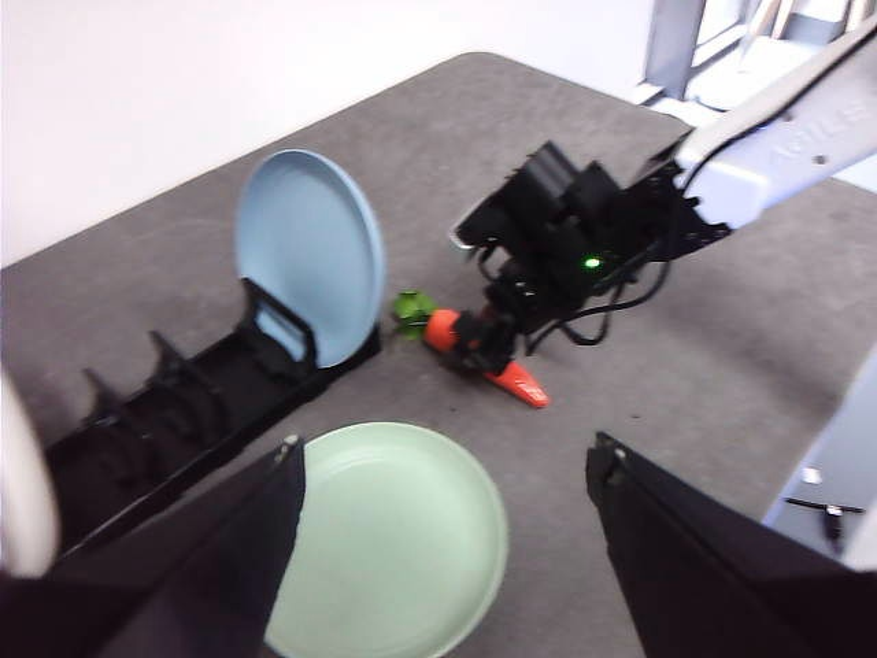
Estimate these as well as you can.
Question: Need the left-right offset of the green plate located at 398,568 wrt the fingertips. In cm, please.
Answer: left 3.8

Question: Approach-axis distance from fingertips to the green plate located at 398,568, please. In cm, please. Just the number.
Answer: 26.5

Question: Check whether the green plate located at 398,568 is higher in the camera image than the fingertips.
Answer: no

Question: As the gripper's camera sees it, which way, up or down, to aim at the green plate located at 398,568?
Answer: down

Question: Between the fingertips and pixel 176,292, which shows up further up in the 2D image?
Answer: pixel 176,292

